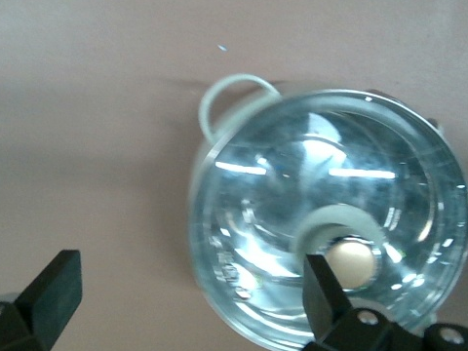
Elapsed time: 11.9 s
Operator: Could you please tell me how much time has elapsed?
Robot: The elapsed time is 11.9 s.
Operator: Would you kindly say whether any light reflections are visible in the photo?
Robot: Yes, there are.
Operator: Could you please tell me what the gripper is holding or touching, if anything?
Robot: The gripper doesn't appear to be firmly holding anything, though one finger is at or just above the round glass lid.
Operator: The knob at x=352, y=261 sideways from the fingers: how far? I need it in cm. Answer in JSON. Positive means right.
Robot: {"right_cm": 10.5}
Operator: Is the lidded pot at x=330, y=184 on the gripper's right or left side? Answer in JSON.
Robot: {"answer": "right"}
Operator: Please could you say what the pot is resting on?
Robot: A plain beige surface.
